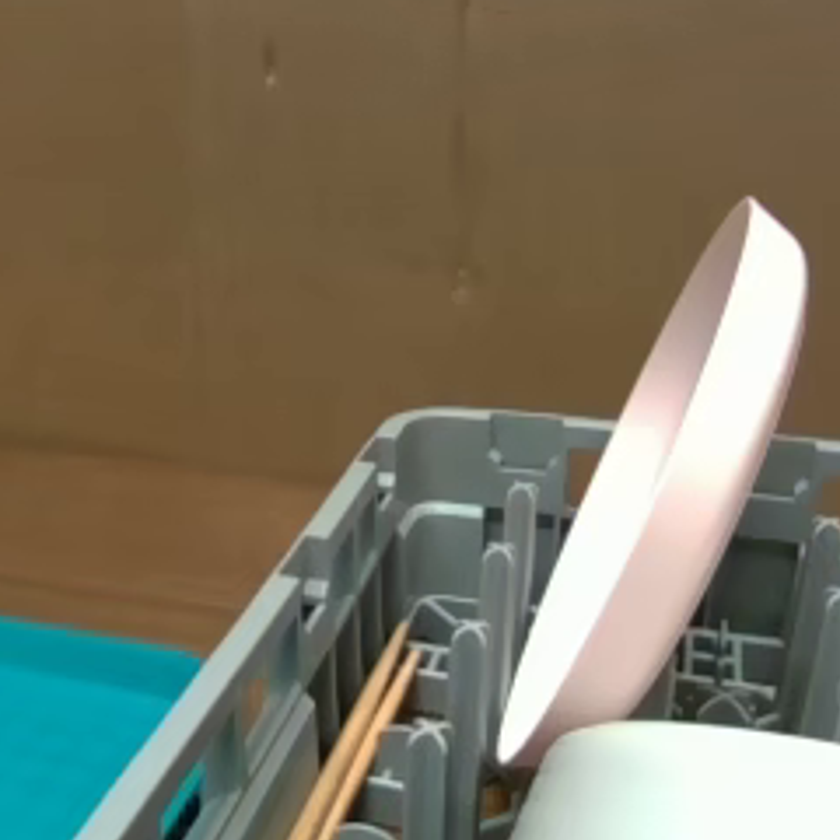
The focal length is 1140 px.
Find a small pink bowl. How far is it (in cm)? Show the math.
Location: (677, 474)
Edges: (544, 752), (789, 237)
Apparent size = √((789 - 544)² + (752 - 237)²) = 570 px
Actual size ≈ 14.2 cm
Distance = focal length × actual size / apparent size = 1140 × 14.2 / 570 = 28.4 cm
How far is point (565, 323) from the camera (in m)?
0.580
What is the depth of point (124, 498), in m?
0.653
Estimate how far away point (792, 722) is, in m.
0.414
